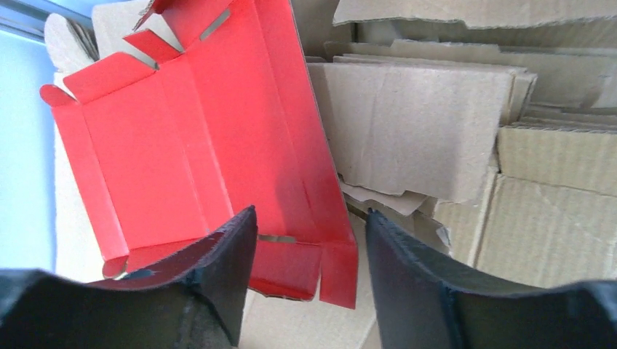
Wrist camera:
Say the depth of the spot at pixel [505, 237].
13 centimeters
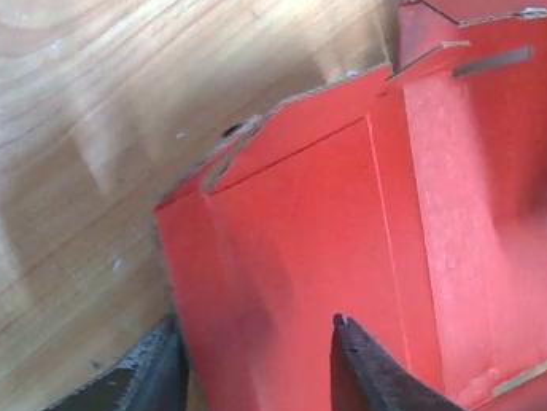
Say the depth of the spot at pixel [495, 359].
25 centimeters
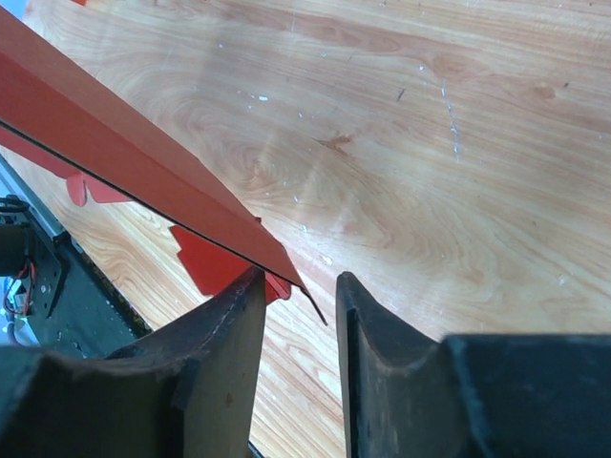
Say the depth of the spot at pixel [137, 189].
10 centimeters
